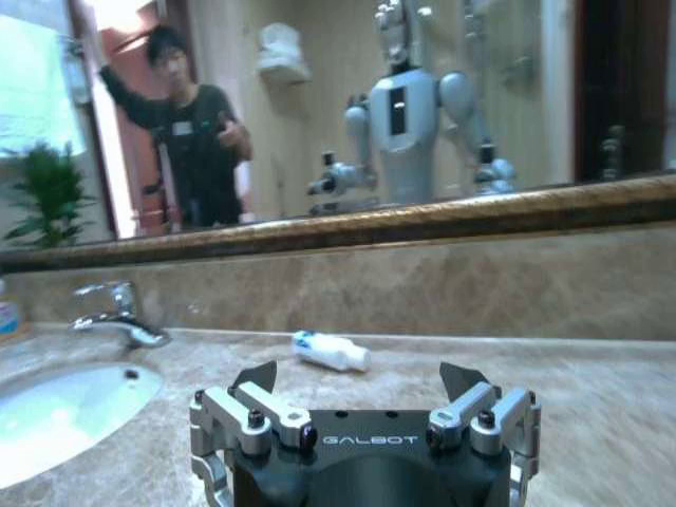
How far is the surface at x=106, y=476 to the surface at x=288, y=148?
Approx. 1953 mm

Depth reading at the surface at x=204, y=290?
Approx. 787 mm

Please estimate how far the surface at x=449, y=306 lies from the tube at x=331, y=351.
Approx. 204 mm

